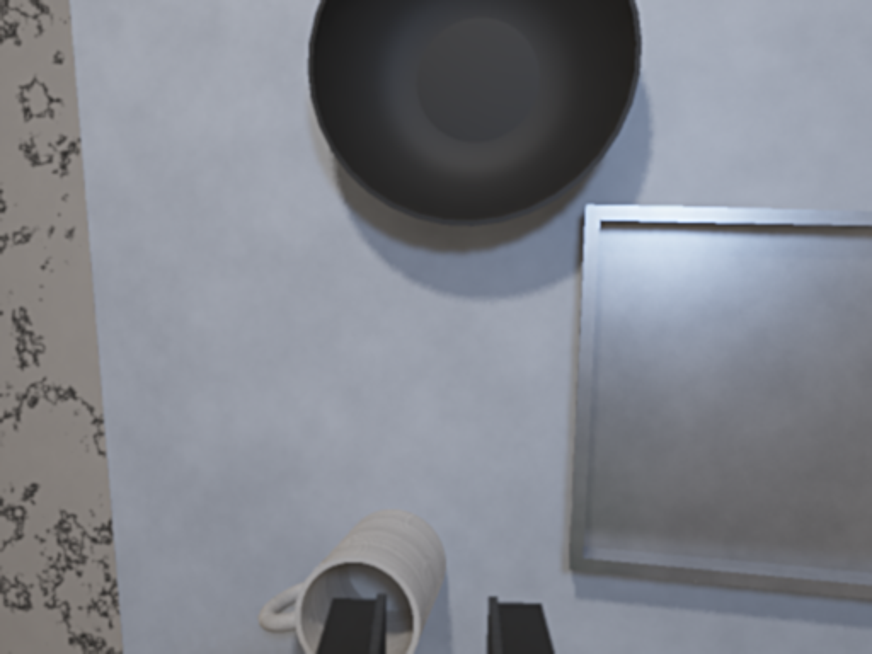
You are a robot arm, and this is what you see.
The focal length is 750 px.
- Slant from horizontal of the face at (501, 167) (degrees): 26
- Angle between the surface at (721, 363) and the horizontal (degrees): 0
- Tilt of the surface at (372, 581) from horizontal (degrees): 0
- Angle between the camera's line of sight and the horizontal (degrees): 80
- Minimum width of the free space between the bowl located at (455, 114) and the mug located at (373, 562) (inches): 7
